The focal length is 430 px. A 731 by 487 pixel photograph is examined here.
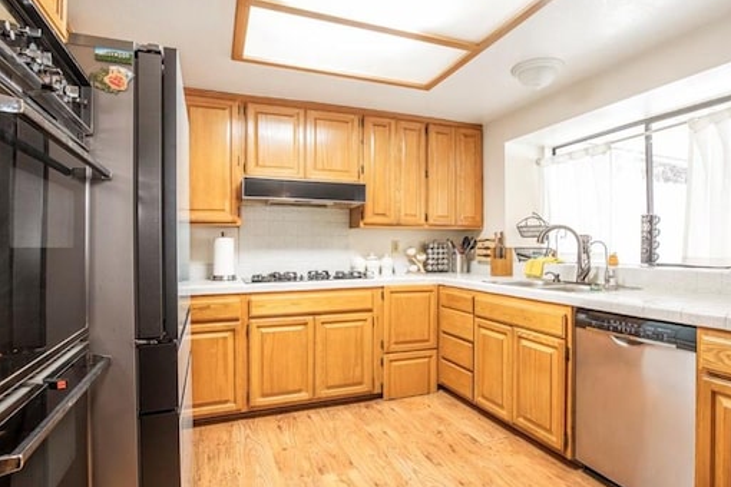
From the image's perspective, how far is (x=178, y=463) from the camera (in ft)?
4.31

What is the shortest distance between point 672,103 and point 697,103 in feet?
0.40

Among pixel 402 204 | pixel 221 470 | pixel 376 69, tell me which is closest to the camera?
pixel 221 470

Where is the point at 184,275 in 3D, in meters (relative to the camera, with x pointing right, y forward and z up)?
(-0.66, 1.62, -0.12)

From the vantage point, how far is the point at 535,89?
110 inches

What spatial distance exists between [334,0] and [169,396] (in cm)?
168

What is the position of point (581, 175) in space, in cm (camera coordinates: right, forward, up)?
(164, 318, 52)

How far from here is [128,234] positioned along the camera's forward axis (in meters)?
1.23

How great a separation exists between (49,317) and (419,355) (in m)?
2.64

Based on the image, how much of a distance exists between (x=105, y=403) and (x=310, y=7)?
5.63ft

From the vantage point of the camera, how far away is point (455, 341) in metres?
3.09

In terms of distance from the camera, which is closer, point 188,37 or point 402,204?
point 188,37

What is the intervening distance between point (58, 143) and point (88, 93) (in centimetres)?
43

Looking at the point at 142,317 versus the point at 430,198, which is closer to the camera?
the point at 142,317

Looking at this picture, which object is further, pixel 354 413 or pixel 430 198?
pixel 430 198

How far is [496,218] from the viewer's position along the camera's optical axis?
11.9 feet

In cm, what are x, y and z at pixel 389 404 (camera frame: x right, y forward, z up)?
(18, 307, -115)

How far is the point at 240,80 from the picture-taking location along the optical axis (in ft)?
9.53

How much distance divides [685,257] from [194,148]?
3199 millimetres

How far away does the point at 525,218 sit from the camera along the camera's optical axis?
354cm

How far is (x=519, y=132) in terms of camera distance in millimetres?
3345

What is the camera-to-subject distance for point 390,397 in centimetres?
315

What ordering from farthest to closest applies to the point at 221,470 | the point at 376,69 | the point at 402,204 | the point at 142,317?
the point at 402,204
the point at 376,69
the point at 221,470
the point at 142,317
